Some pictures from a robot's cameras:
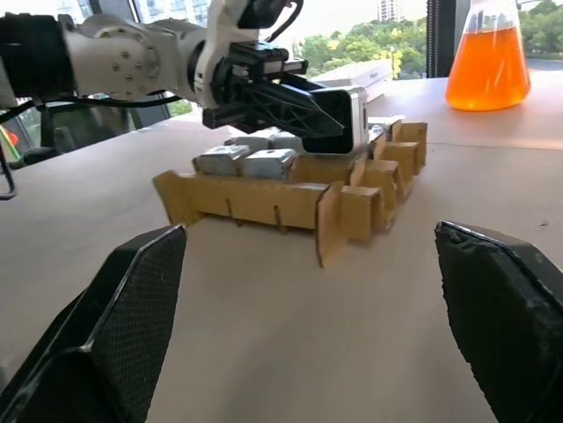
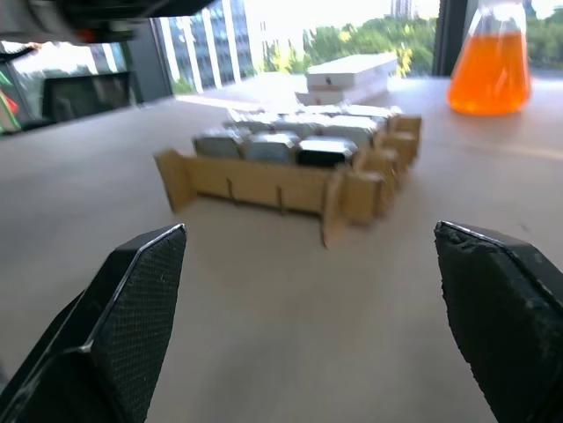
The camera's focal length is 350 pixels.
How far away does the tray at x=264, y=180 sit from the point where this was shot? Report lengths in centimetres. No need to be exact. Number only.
26
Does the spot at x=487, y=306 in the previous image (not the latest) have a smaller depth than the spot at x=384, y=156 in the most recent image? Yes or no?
yes
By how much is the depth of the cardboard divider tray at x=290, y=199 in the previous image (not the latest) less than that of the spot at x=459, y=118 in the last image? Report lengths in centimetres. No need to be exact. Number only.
19
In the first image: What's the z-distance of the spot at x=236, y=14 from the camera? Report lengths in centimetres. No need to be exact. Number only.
23
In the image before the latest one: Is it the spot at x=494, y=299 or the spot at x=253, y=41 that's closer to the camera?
spot at x=494, y=299
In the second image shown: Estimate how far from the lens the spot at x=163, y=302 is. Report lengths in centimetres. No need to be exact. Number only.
8
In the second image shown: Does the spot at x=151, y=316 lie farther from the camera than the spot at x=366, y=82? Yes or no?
no
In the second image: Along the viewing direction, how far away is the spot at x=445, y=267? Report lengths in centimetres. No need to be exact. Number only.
9
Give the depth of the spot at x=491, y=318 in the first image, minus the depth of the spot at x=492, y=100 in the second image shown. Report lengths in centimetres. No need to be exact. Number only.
-35
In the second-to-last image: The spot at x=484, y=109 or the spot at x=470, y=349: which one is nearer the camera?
spot at x=470, y=349
